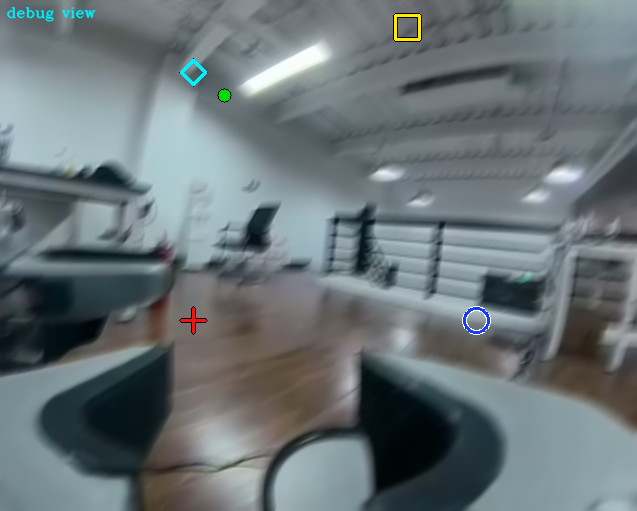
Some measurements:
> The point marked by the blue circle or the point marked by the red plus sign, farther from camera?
point marked by the blue circle
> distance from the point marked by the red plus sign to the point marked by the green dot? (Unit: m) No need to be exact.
3.4
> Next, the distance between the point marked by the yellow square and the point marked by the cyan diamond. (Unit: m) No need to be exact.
2.8
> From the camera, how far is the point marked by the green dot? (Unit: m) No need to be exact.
3.0
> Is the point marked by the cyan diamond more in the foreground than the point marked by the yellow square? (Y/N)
N
